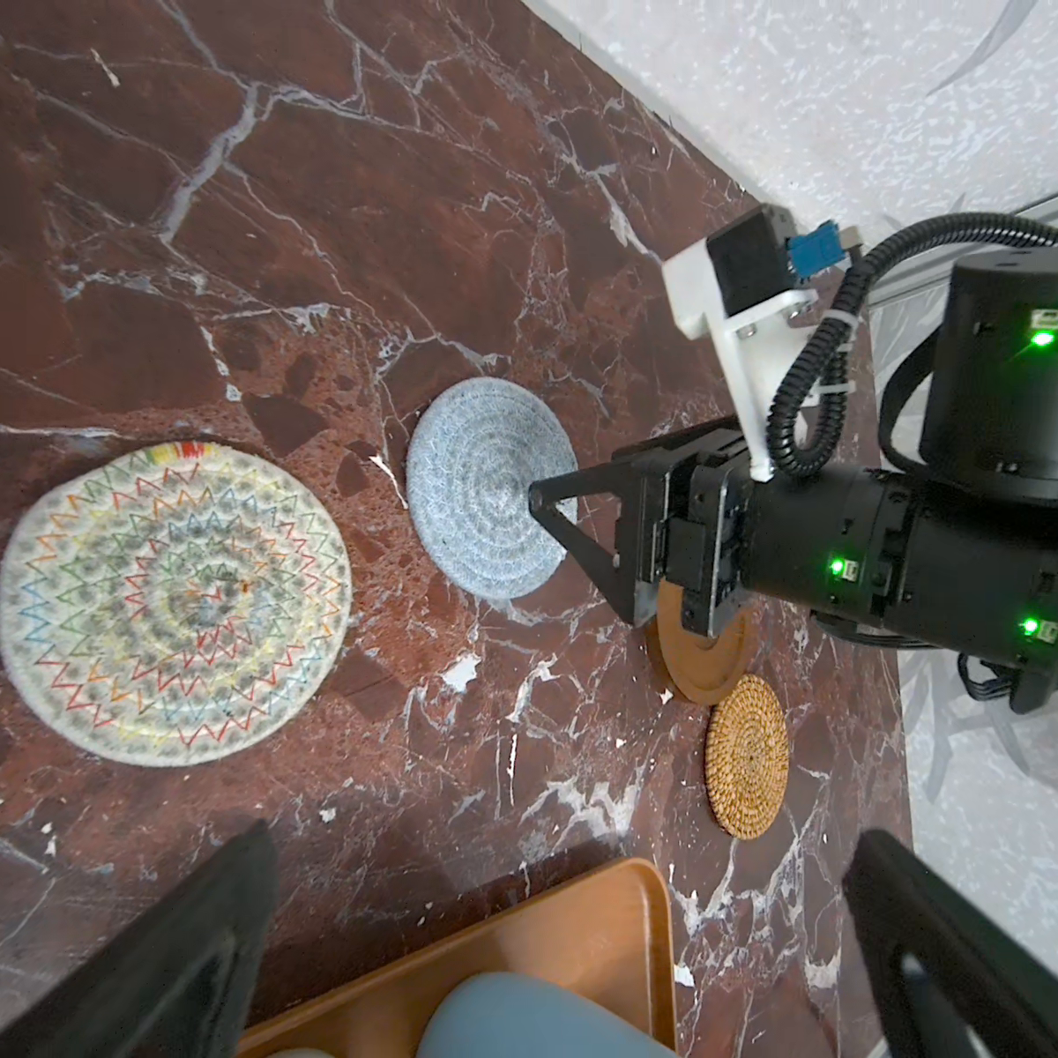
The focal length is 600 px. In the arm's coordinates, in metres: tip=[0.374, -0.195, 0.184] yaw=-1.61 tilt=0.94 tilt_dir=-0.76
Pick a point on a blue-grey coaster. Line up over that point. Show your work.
Blue-grey coaster: pixel (488, 443)
Going straight down, the gripper lands at: (243, 747)
Error right in the image ≈ 0.101 m
Error up in the image ≈ 0.128 m
Image right, in the arm's axes = (cos(yaw), sin(yaw)) = (cos(-1.61), sin(-1.61)) = (-0.039, -0.999)
Image up, in the arm's axes = (-sin(yaw), cos(yaw)) = (0.999, -0.039)
Move = error right × image right + error up × image up = 0.101 × (-0.039, -0.999) + 0.128 × (0.999, -0.039) = (0.124, -0.106) m
Target = tip + move = (0.374, -0.195) + (0.124, -0.106) = (0.498, -0.301) m
Length of the move = √(0.124² + (-0.106)²) = 0.163 m
Already lined up (within 0.02 m)? 0.163 ≥ 0.02, so no
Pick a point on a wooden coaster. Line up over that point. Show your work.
Wooden coaster: pixel (748, 751)
Going straight down, the gripper lands at: (243, 747)
Error right in the image ≈ 0.340 m
Error up in the image ≈ -0.037 m
Image right, in the arm's axes = (cos(yaw), sin(yaw)) = (cos(-1.61), sin(-1.61)) = (-0.039, -0.999)
Image up, in the arm's axes = (-sin(yaw), cos(yaw)) = (0.999, -0.039)
Move = error right × image right + error up × image up = 0.340 × (-0.039, -0.999) + (-0.037) × (0.999, -0.039) = (-0.050, -0.338) m
Target = tip + move = (0.374, -0.195) + (-0.050, -0.338) = (0.324, -0.533) m
Length of the move = √((-0.050)² + (-0.338)²) = 0.342 m
Already lined up (within 0.02 m)? 0.342 ≥ 0.02, so no
